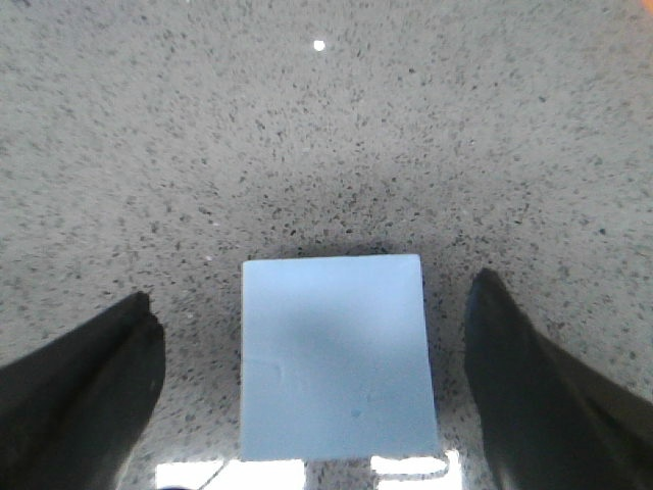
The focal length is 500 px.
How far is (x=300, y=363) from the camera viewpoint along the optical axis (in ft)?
0.51

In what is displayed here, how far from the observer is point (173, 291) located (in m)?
0.22

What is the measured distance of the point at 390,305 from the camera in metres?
0.16

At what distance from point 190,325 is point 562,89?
0.20m

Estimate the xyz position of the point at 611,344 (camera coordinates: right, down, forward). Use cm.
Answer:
(11.8, 5.1, 21.0)

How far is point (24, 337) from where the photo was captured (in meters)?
0.22

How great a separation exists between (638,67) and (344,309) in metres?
0.20

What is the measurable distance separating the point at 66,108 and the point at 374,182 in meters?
0.15

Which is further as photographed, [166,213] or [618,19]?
[618,19]

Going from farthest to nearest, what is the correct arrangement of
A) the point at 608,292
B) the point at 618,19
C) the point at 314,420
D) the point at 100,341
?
the point at 618,19
the point at 608,292
the point at 314,420
the point at 100,341

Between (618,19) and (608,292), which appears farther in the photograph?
(618,19)

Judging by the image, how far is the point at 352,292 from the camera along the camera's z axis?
0.16 metres

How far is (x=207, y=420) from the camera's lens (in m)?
0.21

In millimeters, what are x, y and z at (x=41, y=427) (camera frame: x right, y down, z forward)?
(-38, 27, 67)

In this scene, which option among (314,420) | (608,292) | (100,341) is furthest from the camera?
(608,292)

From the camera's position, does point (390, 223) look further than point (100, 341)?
Yes

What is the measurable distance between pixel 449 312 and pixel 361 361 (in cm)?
7.4

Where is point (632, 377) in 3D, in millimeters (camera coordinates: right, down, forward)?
(125, 63, 207)

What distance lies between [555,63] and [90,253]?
0.778 feet

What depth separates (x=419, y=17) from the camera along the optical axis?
25.6 cm

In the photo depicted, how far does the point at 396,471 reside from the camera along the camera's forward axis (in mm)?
200

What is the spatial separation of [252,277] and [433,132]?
12.2 centimetres

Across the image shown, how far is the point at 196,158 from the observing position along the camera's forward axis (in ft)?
0.78
